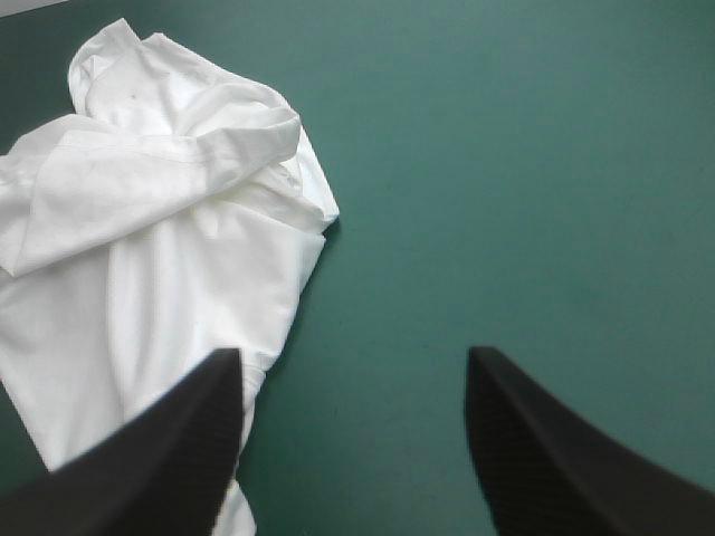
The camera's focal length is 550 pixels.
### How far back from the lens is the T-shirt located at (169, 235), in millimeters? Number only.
408

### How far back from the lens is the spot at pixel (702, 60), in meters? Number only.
0.482

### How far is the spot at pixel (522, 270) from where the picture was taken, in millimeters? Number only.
383

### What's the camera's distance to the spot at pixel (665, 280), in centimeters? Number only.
37.2

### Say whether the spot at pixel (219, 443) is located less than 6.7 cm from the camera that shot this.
No.

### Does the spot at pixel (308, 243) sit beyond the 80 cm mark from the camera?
No.

